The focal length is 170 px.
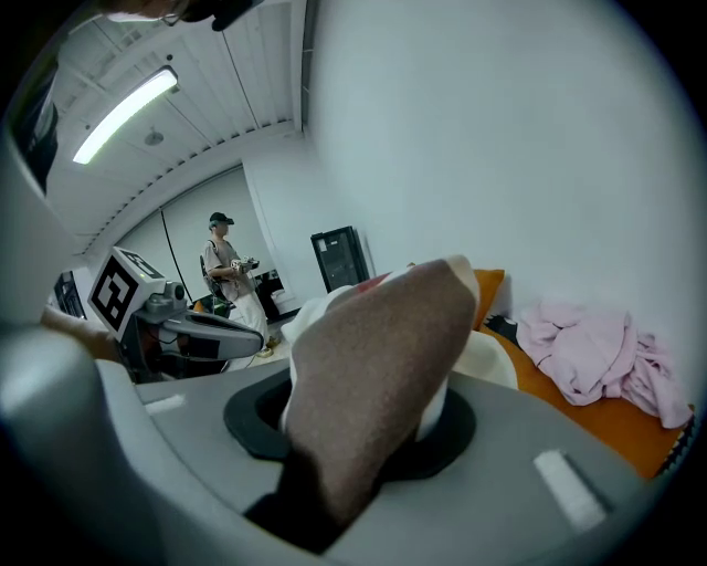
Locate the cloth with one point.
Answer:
(376, 355)

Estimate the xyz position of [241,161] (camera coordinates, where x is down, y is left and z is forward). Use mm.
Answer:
(-1837, 1748, 1982)

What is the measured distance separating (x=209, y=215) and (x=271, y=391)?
3286 mm

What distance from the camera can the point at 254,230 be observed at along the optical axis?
7.648 feet

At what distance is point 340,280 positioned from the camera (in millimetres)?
1522

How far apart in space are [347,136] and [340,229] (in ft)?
2.351

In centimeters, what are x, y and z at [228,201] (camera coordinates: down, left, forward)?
(-124.4, 199.5, 214.0)

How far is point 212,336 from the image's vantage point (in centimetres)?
13.3

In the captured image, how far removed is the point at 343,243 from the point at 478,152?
1.171 m

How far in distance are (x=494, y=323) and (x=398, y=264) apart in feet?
2.192

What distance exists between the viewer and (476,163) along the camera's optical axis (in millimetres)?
326

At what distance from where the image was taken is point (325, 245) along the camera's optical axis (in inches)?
57.93

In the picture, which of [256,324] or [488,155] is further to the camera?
[256,324]

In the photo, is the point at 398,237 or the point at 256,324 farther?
the point at 256,324

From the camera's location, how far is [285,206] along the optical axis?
2196mm

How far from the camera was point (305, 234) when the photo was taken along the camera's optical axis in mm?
2337

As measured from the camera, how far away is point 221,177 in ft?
6.624

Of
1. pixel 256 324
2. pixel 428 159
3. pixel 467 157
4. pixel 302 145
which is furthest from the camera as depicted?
pixel 302 145
